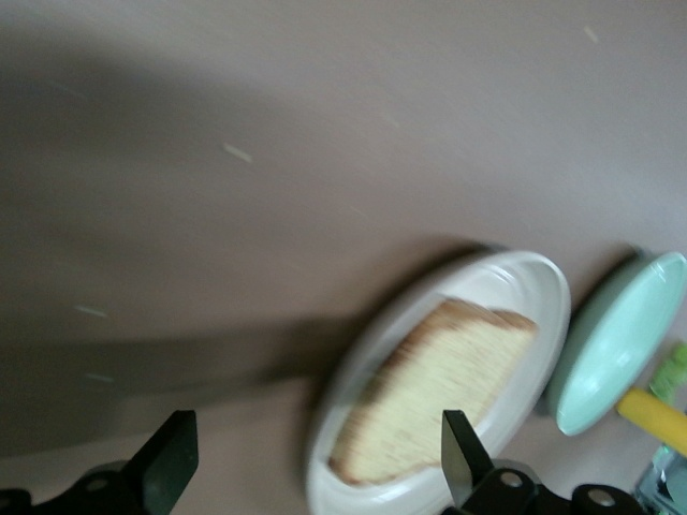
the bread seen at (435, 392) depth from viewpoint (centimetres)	20.9
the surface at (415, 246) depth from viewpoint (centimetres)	20.8
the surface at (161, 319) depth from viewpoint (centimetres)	14.7
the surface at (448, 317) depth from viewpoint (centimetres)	19.4
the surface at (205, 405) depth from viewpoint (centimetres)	17.5
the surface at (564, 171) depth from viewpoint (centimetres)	25.8
